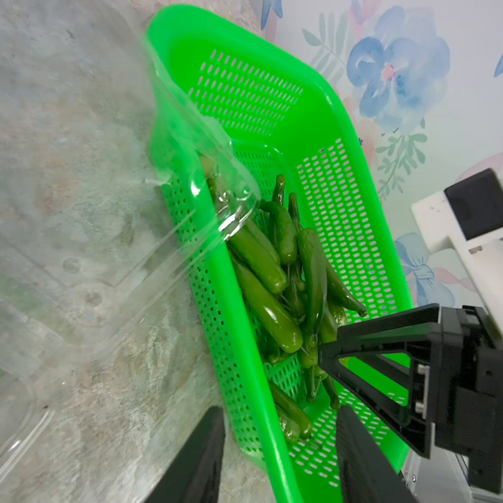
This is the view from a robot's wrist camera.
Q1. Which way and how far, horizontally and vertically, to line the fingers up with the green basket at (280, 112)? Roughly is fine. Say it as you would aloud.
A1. left by zero centimetres, up by eight centimetres

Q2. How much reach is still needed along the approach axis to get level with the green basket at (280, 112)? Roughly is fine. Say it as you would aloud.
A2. thirty-two centimetres

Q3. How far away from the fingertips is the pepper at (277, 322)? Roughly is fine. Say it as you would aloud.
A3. thirteen centimetres

